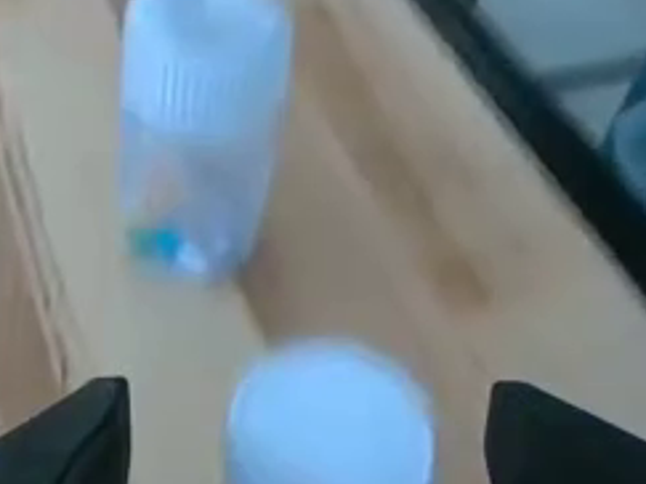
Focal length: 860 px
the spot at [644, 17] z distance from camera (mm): 1818
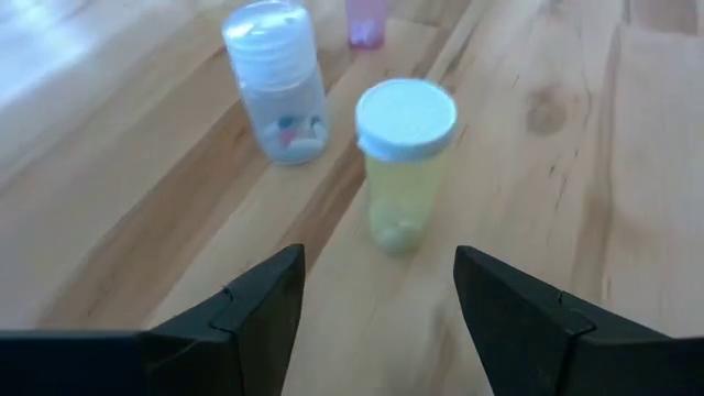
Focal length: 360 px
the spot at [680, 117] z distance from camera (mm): 170
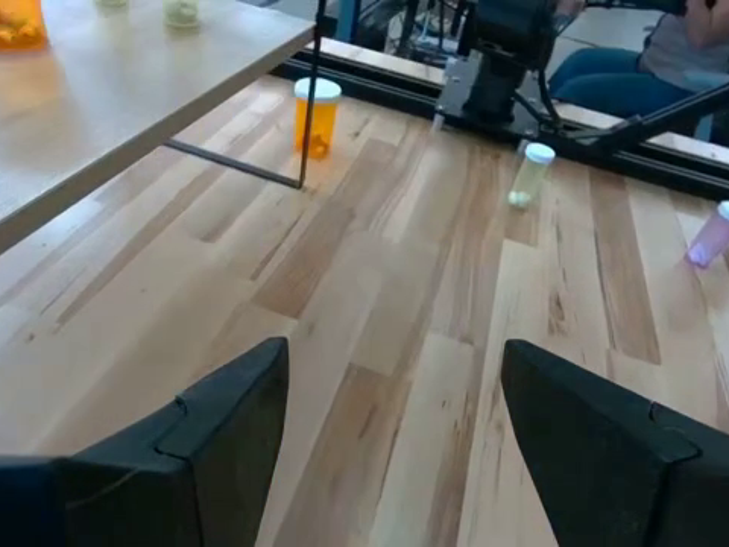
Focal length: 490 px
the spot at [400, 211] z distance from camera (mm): 458
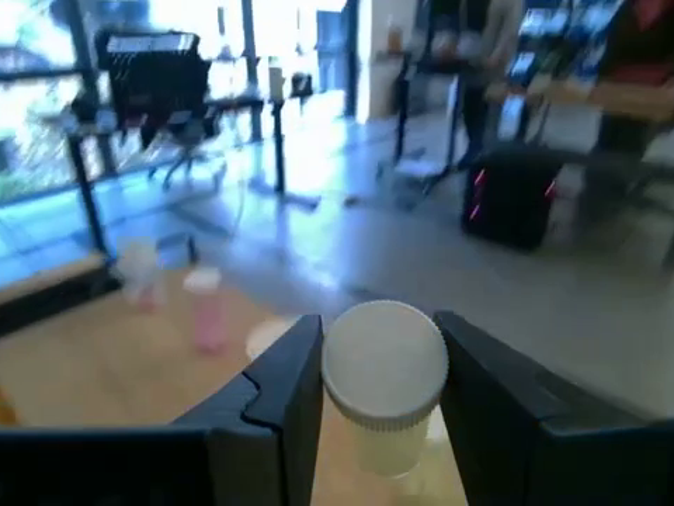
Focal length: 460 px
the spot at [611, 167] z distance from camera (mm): 2525
